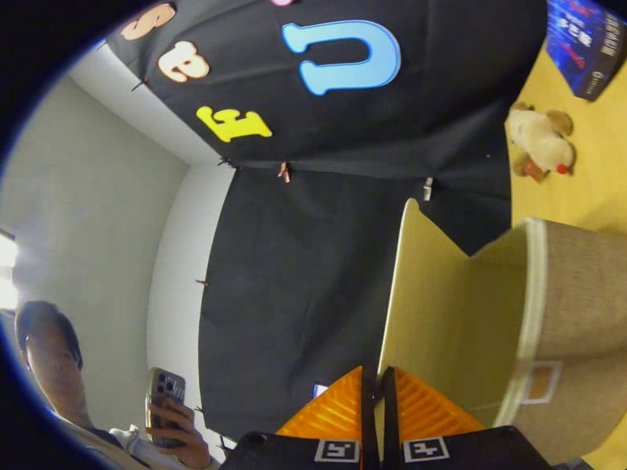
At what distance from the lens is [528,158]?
13.46 inches

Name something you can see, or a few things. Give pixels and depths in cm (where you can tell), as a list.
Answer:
- storage box (599, 314): 9.4 cm
- small plush toy (541, 142): 29.7 cm
- phone (167, 403)
- dark blue book (587, 39)

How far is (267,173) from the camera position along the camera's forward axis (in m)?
1.524

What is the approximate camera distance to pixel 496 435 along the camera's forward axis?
4.3 cm

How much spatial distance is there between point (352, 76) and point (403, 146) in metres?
0.435

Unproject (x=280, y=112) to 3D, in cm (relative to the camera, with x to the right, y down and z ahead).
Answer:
(-16.9, -58.2, 100.5)

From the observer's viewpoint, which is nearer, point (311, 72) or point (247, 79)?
point (311, 72)

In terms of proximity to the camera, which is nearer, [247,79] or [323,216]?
[247,79]

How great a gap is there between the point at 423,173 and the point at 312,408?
3.784 ft

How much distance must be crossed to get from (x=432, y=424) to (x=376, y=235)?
1070mm

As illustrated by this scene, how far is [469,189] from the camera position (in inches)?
37.81

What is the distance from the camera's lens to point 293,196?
4.510 ft

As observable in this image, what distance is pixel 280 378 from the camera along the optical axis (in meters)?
1.059

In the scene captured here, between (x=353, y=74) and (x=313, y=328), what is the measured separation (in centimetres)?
111.5

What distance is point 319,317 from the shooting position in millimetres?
1091

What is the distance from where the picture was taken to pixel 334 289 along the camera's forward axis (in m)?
1.109

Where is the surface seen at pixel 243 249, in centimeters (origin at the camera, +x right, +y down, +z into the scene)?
(-37.5, 8.1, 138.7)

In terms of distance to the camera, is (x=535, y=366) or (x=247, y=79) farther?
(x=247, y=79)
